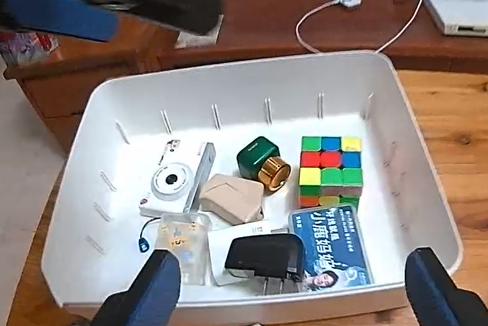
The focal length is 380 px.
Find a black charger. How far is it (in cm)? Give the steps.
Position in the image: (265, 254)
Edges: (224, 266), (302, 262)
Size in the image = sqrt((302 - 224)^2 + (266 - 262)^2) = 78 px
Physical size ≈ 5.8 cm
Distance from the camera = focal length * physical size / size in the image = 380 * 5.8 / 78 = 28.3 cm
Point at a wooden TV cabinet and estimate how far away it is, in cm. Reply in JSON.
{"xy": [412, 38], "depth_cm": 103.1}
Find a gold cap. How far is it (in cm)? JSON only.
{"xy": [275, 174], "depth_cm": 35.9}
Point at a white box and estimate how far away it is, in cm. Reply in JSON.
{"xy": [477, 12], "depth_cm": 104.8}
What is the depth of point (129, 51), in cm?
88.2
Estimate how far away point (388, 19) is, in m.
1.094
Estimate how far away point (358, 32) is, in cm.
105.1
